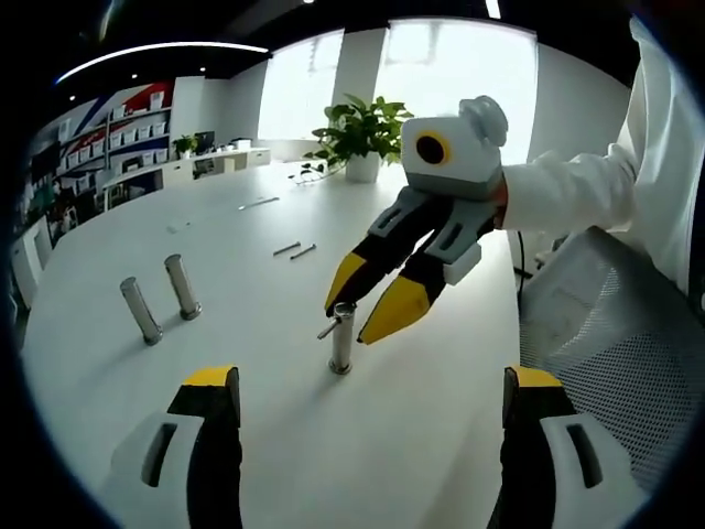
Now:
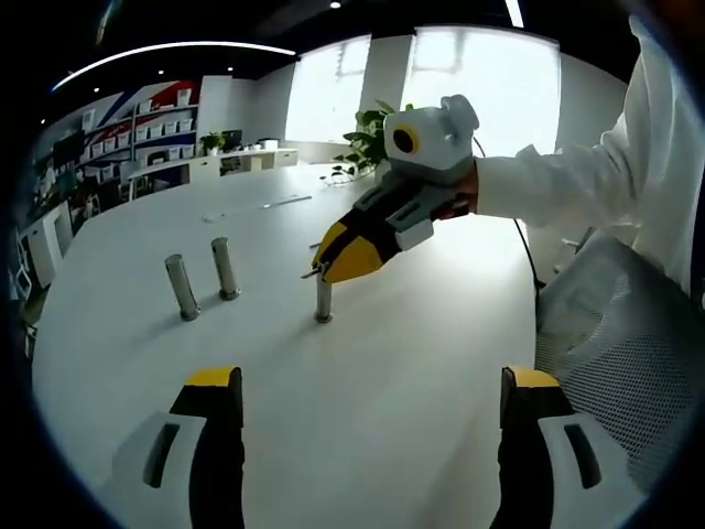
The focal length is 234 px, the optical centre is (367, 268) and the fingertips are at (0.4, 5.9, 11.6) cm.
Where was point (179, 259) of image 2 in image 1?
[133, 282]
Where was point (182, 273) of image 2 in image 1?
[139, 297]
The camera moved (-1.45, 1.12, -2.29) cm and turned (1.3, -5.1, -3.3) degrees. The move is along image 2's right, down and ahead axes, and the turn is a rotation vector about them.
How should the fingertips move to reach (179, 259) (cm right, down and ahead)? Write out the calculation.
Same point in image 1: (133, 282)
Lens distortion: too large to triangulate
Estimated depth ~ 16.0 cm
Right of the camera ~ -17.0 cm
Down from the camera ~ -0.8 cm
From the fingertips = (right, down, depth) - fingertips = (-17.0, -0.8, 16.0) - (0.4, 5.9, 11.6) = (-17.4, -6.7, 4.4) cm
Between the fingers? no
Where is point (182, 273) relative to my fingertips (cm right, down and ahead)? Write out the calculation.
Same point in image 1: (139, 297)
Lens distortion: too large to triangulate
Estimated depth ~ 16.5 cm
Right of the camera ~ -16.9 cm
Down from the camera ~ 0.4 cm
From the fingertips = (right, down, depth) - fingertips = (-16.9, 0.4, 16.5) - (0.4, 5.9, 11.6) = (-17.3, -5.5, 4.9) cm
Between the fingers? no
